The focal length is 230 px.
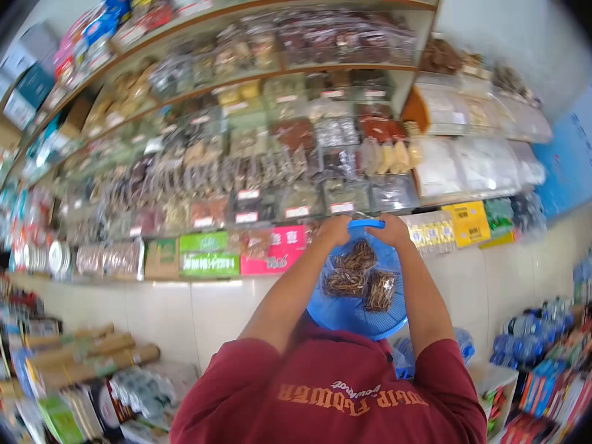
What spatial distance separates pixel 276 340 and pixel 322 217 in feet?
2.093

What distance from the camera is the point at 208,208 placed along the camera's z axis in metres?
0.988

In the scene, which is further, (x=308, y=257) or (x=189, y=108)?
(x=189, y=108)

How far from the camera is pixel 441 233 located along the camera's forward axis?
90.3cm

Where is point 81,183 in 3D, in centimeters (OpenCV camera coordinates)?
(-165.0, -31.2, 113.8)

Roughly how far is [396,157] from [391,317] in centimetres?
60.1

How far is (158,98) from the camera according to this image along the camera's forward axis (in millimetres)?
635

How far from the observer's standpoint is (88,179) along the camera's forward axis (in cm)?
106.3

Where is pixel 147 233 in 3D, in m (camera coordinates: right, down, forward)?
(-0.752, 0.055, 0.978)

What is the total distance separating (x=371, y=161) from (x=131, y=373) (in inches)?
76.72

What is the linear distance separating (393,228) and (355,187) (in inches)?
16.17

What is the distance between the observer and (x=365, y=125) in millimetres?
903

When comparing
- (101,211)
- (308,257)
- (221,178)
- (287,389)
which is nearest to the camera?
(287,389)

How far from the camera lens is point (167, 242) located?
1015 mm

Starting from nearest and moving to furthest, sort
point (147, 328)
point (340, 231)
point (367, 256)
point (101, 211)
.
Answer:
point (340, 231) → point (367, 256) → point (101, 211) → point (147, 328)

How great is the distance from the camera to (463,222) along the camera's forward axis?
0.971 m

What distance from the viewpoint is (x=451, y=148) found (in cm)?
92.6

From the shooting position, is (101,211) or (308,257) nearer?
(308,257)

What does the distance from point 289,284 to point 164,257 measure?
84.7cm

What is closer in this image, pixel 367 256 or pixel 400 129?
pixel 367 256

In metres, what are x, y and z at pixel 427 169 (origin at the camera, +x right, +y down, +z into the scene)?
(0.618, -0.250, 0.917)

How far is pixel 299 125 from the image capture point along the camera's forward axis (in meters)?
1.027

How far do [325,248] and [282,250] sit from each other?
1.382ft
